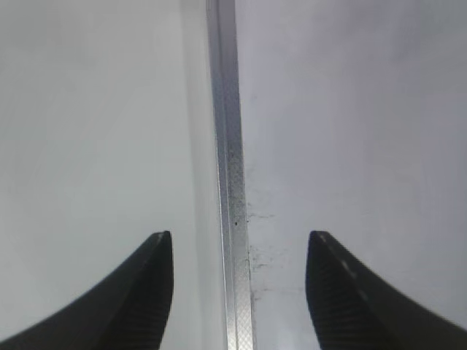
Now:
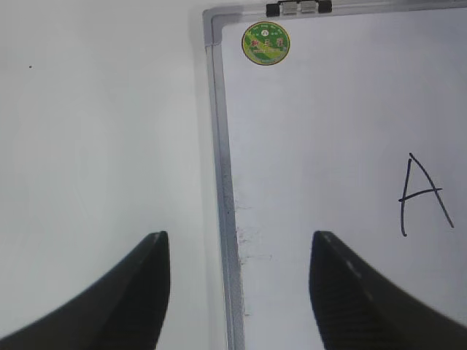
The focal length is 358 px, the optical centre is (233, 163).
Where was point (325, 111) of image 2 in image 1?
[404, 58]
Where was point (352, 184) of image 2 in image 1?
[431, 183]
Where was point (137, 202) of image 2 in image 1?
[91, 203]
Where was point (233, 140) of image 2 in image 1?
[247, 105]
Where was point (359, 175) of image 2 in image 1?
[444, 168]
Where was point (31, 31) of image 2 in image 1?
out of view
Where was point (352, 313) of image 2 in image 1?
on the gripper
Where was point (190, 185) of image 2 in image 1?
[175, 178]
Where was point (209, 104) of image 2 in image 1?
[208, 37]
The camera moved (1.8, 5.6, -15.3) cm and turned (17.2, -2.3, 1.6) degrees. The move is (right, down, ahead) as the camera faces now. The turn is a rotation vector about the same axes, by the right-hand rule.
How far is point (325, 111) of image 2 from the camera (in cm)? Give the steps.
Same point in image 1: (404, 58)
Lens distortion: small
Corrected for the turn = (404, 58) rotated by (-17.2, 2.3, -1.6) degrees = (413, 163)
Disparity in x = 413 - 325 = 88 px
Pixels from centre = 413 - 233 = 180 px
Depth = (focal length * move right - pixels from centre * move ahead) / disparity = (358 * 1.8 - 180 * (-15.3)) / 88 = (644.4 - (-2754)) / 88 = 3398.4 / 88 = 38.6 cm
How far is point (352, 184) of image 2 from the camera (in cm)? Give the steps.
Same point in image 1: (431, 183)
Lens distortion: small
Corrected for the turn = (431, 183) rotated by (-17.2, 2.3, -1.6) degrees = (466, 292)
Disparity in x = 466 - 352 = 114 px
Pixels from centre = 466 - 233 = 233 px
Depth = (focal length * move right - pixels from centre * move ahead) / disparity = (358 * 1.8 - 233 * (-15.3)) / 114 = (644.4 - (-3564.9)) / 114 = 4209.3 / 114 = 36.9 cm
